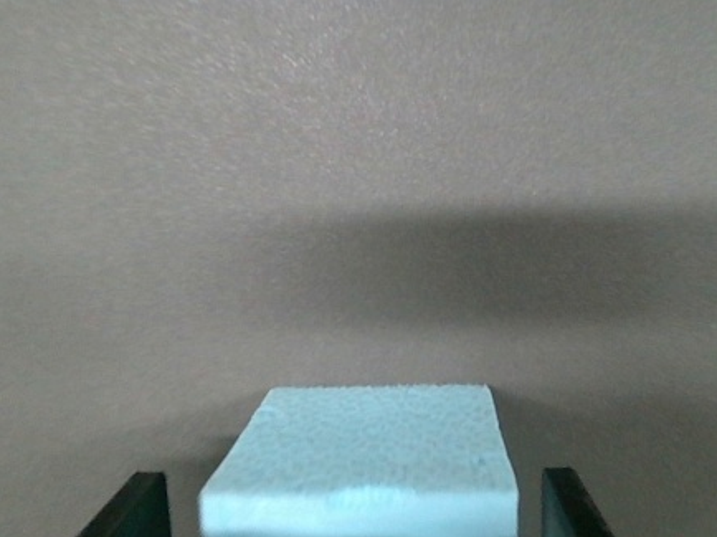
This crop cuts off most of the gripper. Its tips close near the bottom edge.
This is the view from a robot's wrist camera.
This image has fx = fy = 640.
Q1. Up or down, and how much, to bring the fingers in line with the blue block in the wrist camera picture?
A1. 2.3 cm up

